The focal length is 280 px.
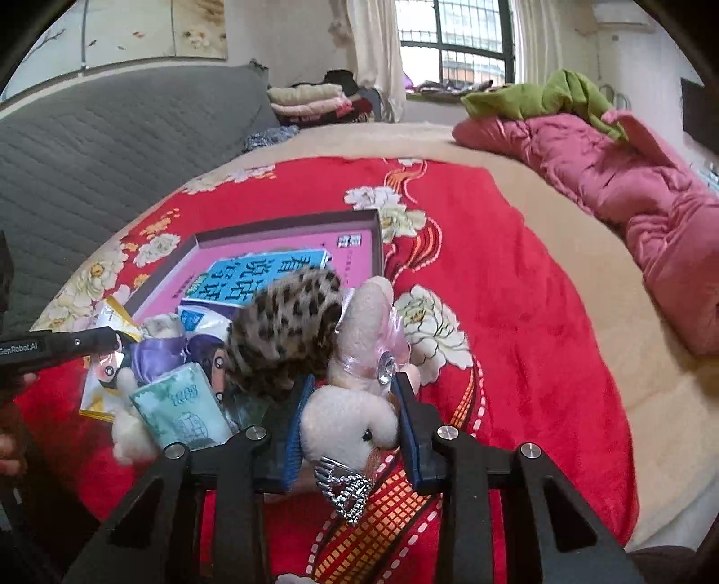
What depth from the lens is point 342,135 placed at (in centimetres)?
113.8

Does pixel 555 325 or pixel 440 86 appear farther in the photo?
pixel 440 86

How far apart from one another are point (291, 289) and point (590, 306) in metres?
0.339

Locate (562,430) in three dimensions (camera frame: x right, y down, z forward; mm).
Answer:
(154, 91, 148)

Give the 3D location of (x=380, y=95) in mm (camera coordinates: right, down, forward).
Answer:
(244, -1989, 2038)

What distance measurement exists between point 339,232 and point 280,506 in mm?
337

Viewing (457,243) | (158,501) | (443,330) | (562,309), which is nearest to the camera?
(158,501)

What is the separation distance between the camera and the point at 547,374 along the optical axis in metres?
0.183

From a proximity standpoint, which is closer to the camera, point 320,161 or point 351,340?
point 351,340

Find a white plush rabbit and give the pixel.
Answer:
[351,422]

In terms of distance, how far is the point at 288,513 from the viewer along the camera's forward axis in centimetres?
12.9

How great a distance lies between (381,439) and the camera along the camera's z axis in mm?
90

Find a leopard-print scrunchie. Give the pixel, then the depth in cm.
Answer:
[288,328], 11.3 cm

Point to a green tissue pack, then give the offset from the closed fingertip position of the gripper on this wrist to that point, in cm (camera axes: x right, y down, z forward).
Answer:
[184,413], offset (-9.7, 2.4, -0.2)

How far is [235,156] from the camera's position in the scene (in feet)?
3.744

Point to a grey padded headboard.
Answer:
(113, 148)

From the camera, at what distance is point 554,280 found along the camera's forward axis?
0.263m

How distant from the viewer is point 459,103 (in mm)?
2085

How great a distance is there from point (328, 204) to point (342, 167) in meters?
0.195

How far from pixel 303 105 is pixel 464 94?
1746 millimetres

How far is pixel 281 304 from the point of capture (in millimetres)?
114
